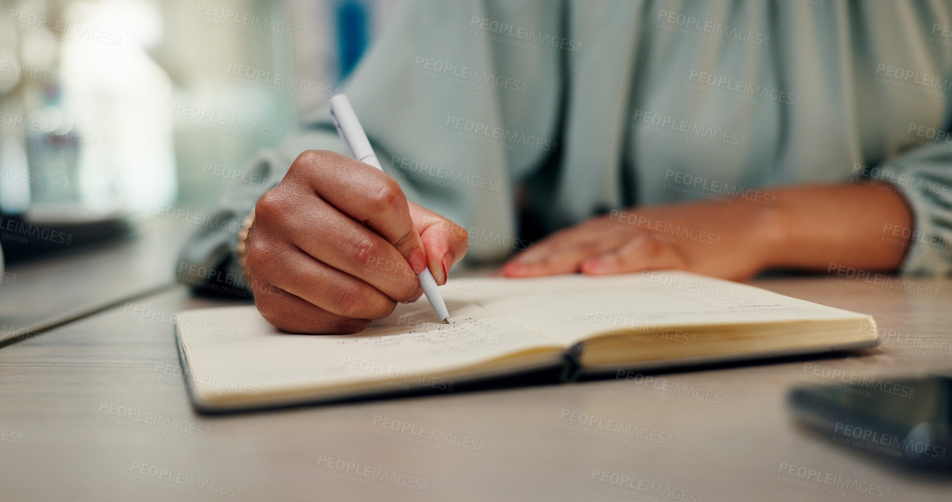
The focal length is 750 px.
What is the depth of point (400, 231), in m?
0.334
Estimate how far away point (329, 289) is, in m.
0.334
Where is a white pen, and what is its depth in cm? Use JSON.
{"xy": [370, 157], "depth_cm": 38.5}
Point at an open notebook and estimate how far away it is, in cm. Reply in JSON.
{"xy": [509, 338], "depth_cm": 29.9}
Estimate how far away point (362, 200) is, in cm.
32.8
